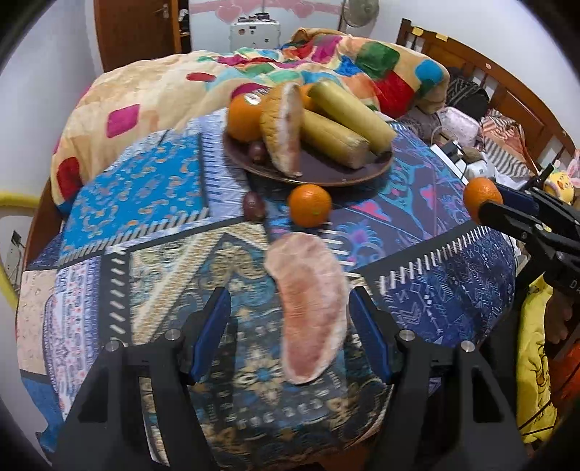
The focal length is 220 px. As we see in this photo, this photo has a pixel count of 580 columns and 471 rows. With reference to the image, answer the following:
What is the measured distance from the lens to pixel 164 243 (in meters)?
0.16

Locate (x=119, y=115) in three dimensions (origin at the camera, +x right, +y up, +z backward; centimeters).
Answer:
(-39.6, 27.3, -34.3)

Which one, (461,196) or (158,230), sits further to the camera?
(461,196)

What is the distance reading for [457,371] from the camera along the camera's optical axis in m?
0.05

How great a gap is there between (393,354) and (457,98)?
3.867ft

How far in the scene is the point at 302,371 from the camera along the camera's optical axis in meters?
0.11

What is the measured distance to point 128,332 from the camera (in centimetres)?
11.8

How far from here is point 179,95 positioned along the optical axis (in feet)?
1.26

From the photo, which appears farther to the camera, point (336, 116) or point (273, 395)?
point (336, 116)

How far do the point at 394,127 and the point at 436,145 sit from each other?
436mm

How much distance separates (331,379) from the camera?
112 millimetres

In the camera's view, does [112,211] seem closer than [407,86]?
Yes

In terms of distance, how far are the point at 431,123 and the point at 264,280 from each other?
0.81m

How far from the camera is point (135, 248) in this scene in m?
0.16

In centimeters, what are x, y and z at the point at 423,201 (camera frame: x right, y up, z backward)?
(14.3, 3.4, -20.7)

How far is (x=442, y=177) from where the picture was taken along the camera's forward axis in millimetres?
235

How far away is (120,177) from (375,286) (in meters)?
0.29
